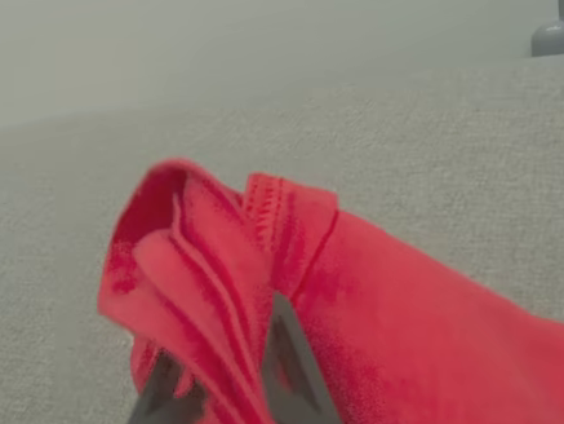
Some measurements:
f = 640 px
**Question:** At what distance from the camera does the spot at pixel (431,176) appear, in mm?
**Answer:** approx. 279 mm

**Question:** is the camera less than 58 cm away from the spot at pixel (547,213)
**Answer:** yes

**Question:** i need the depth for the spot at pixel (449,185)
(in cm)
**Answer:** approx. 27.0 cm

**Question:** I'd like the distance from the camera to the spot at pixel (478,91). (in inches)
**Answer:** approx. 13.4 in

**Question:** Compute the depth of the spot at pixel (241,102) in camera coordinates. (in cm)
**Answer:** approx. 42.9 cm

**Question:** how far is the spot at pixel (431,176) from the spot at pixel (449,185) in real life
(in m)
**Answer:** approx. 0.012 m

